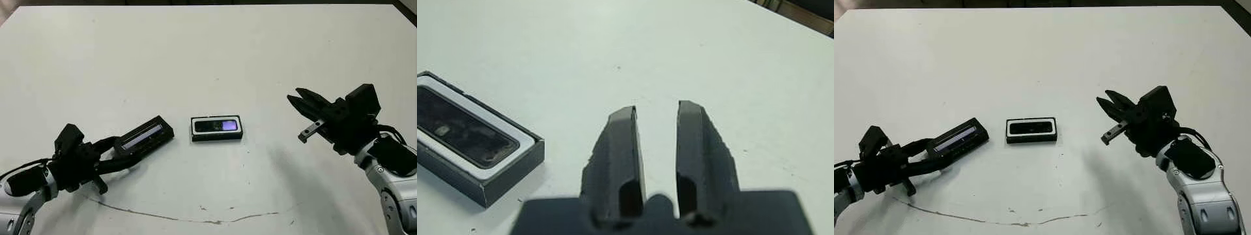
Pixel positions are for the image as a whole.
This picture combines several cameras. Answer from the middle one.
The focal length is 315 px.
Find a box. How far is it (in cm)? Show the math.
Pixel: (475, 170)
Opposite edges: (425, 167), (472, 97)
Span in pixels = √((472 - 425)² + (167 - 97)²) = 84 px
Physical span ≈ 5.2 cm
Depth = focal length · physical span / span in pixels = 315 · 5.2 / 84 = 19.5 cm
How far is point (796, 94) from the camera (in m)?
0.384
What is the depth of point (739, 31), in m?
0.485
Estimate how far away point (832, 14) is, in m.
2.075
